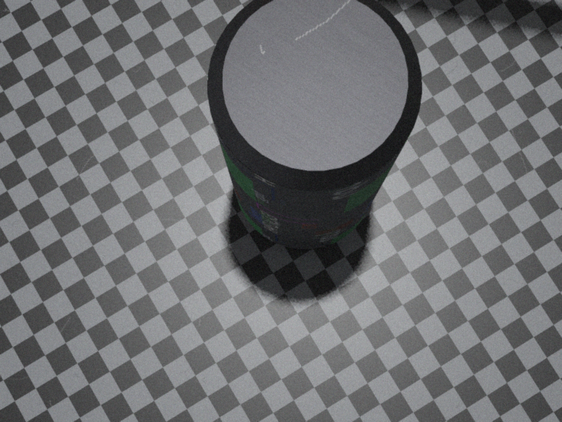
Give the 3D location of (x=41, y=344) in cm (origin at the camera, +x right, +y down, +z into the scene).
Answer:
(-9.0, 5.0, 35.0)

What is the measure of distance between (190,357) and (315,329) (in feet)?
0.157

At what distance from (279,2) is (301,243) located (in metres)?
0.119

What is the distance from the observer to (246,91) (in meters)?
0.226

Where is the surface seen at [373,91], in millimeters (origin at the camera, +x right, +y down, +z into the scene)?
(22, -29, 226)

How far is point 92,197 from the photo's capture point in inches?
14.10

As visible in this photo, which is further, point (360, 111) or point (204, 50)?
point (204, 50)

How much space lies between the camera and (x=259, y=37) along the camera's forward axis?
0.228 m

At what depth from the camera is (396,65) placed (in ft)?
0.743

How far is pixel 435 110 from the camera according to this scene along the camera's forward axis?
363 millimetres

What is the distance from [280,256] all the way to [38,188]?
97 mm

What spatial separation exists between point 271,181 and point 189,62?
0.498ft

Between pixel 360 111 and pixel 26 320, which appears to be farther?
pixel 26 320

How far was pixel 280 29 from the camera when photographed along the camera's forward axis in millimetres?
228

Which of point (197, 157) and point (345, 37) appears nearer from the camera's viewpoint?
point (345, 37)

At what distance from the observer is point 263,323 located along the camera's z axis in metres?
0.350

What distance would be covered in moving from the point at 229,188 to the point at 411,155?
0.233 ft

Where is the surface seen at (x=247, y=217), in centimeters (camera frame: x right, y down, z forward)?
(-1.2, 0.2, 34.1)

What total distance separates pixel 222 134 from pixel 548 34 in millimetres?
190

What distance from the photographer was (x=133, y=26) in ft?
1.209

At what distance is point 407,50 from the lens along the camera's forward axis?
0.229m
